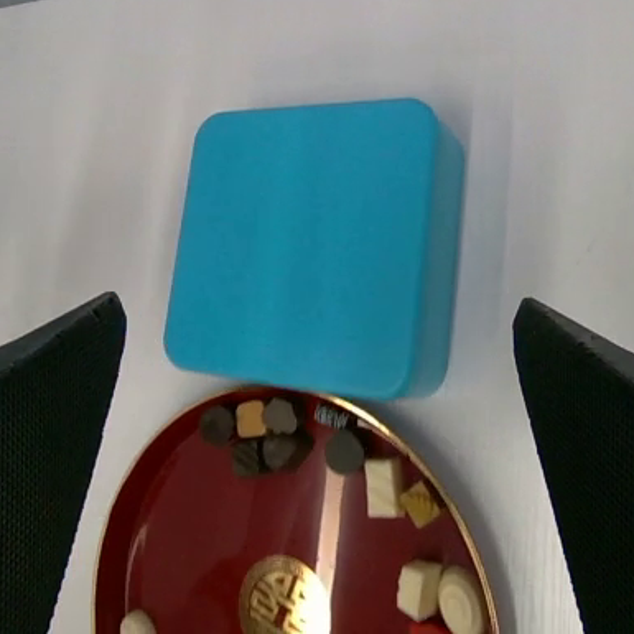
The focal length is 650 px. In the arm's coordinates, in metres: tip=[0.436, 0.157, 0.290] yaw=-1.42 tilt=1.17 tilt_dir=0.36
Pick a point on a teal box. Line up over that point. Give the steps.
Teal box: at (317, 256)
Going straight down, the gripper lands at: (533, 369)
Gap right in the picture ≈ -0.113 m
Gap up in the picture ≈ 0.069 m
Picture right, in the arm's axes = (cos(yaw), sin(yaw)) = (cos(-1.42), sin(-1.42)) = (0.150, -0.989)
Picture up, in the arm's axes = (-sin(yaw), cos(yaw)) = (0.989, 0.150)
Move = gap right · picture right + gap up · picture up = -0.113 · (0.150, -0.989) + 0.069 · (0.989, 0.150) = (0.051, 0.122) m
New position = tip + move = (0.436, 0.157) + (0.051, 0.122) = (0.487, 0.279) m
Distance to move = √(0.051² + 0.122²) = 0.132 m
Lined up before moving (within 0.02 m)? 0.132 ≥ 0.02, so no
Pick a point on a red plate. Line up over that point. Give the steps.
Red plate: at (191, 539)
Going straight down, the gripper lands at: (533, 369)
Gap right in the picture ≈ -0.251 m
Gap up in the picture ≈ -0.118 m
Picture right, in the arm's axes = (cos(yaw), sin(yaw)) = (cos(-1.42), sin(-1.42)) = (0.150, -0.989)
Picture up, in the arm's axes = (-sin(yaw), cos(yaw)) = (0.989, 0.150)
Move = gap right · picture right + gap up · picture up = -0.251 · (0.150, -0.989) + (-0.118) · (0.989, 0.150) = (-0.154, 0.231) m
New position = tip + move = (0.436, 0.157) + (-0.154, 0.231) = (0.282, 0.388) m
Distance to move = √((-0.154)² + 0.231²) = 0.278 m
Lined up before moving (within 0.02 m)? 0.278 ≥ 0.02, so no
